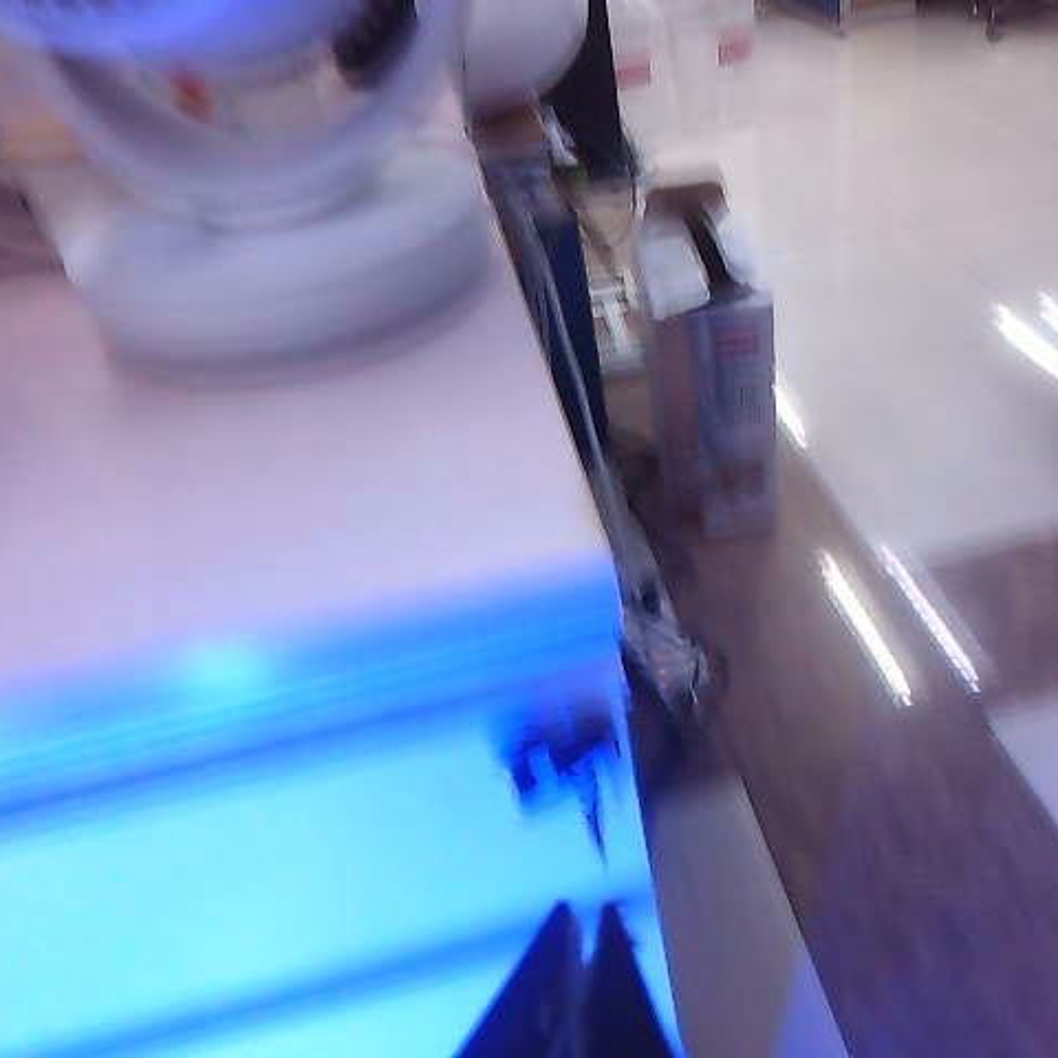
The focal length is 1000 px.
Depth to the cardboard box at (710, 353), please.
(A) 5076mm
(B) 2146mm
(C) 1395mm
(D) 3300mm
C
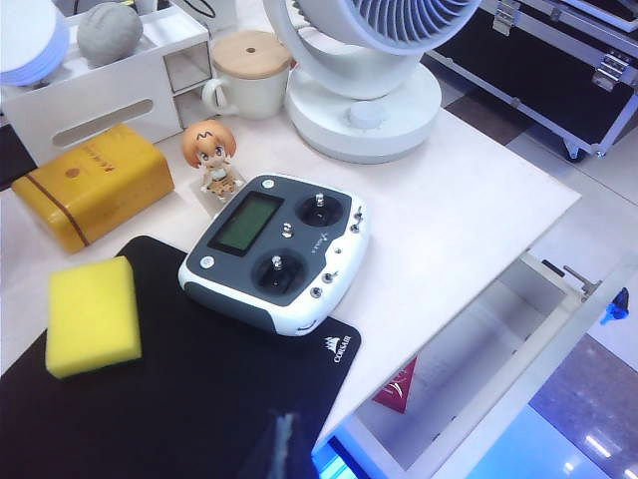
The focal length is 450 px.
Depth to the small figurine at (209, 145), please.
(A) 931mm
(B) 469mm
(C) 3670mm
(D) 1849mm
B
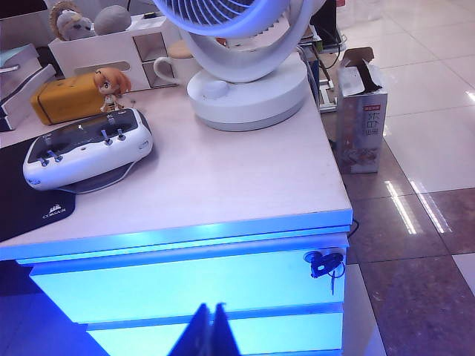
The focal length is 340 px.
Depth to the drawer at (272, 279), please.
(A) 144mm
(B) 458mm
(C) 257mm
B
